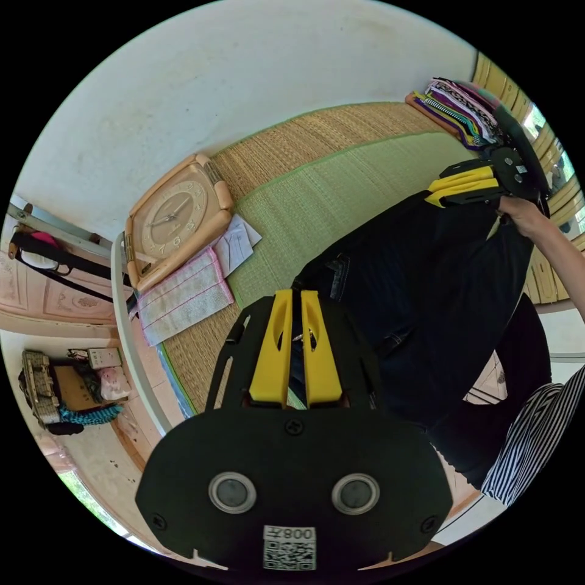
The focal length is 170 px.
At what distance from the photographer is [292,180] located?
20.69 inches

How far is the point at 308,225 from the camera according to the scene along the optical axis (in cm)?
50.5

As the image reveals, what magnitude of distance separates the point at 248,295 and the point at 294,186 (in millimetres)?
403

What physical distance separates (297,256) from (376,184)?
408mm

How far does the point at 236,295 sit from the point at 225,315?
7.1cm

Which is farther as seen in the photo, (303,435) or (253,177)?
(253,177)

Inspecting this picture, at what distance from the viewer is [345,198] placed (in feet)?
1.650

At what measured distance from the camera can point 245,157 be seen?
1.818 ft

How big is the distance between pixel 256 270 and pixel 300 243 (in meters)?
0.154

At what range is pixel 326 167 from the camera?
1.706 feet

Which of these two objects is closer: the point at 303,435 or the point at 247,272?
the point at 303,435

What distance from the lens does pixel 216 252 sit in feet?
1.660

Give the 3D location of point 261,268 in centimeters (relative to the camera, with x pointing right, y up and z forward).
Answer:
(-10.0, 9.2, 50.4)

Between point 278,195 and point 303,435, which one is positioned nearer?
point 303,435

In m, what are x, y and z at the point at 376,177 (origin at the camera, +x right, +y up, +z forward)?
(0.307, 0.452, 0.501)

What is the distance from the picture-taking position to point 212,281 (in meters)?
0.486

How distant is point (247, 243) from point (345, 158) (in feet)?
1.669

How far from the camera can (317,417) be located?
0.050 meters

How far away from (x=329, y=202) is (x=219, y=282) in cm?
43.3

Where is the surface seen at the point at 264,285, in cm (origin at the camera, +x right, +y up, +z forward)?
(-8.7, 4.0, 49.6)

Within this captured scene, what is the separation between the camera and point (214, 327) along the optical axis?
1.607ft
